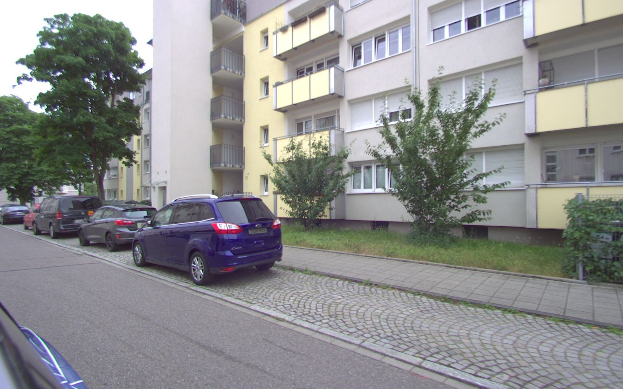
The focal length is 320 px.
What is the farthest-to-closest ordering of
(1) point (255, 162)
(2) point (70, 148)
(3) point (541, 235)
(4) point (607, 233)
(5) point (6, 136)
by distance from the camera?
(5) point (6, 136)
(2) point (70, 148)
(1) point (255, 162)
(3) point (541, 235)
(4) point (607, 233)

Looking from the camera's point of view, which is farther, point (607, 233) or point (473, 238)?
point (473, 238)

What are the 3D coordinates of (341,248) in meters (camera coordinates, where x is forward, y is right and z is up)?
(9.08, 0.98, -1.49)

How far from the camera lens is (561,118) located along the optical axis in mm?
9089

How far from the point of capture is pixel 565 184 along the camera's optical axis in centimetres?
897

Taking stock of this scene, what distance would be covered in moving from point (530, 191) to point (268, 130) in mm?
12937

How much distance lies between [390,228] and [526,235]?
471 centimetres

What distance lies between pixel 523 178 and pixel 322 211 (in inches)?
263

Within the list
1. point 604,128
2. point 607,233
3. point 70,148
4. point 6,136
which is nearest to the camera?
point 607,233

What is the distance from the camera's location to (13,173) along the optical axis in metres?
45.1

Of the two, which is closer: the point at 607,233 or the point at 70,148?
the point at 607,233

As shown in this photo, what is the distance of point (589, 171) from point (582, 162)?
352mm

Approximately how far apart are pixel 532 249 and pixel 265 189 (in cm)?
1354

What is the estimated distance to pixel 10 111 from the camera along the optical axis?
4624cm

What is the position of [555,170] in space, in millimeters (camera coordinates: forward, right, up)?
(10391, 7995, 707)

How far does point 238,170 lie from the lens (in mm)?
19455

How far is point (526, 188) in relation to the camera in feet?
34.6

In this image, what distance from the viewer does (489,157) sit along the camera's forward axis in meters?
11.2

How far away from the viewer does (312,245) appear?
9851 mm

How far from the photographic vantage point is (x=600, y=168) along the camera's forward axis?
31.6ft

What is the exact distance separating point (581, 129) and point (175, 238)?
1117cm

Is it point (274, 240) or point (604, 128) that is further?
point (604, 128)

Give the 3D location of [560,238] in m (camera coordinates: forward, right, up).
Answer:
(9.84, 7.71, -1.33)
